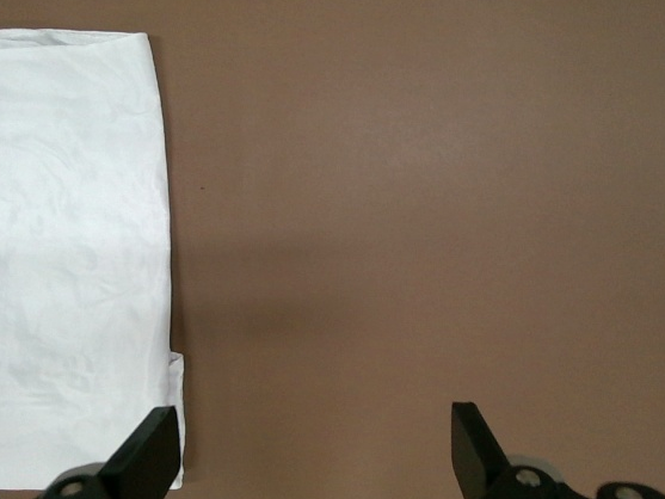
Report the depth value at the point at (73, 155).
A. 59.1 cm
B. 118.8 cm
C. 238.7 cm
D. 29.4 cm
A
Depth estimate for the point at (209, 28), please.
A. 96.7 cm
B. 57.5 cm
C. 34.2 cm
B
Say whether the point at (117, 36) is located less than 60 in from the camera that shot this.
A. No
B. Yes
B
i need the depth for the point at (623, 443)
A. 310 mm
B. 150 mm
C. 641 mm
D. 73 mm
C
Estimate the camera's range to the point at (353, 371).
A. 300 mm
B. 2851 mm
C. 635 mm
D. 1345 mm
C
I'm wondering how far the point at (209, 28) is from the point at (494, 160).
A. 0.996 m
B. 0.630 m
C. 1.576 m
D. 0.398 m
D
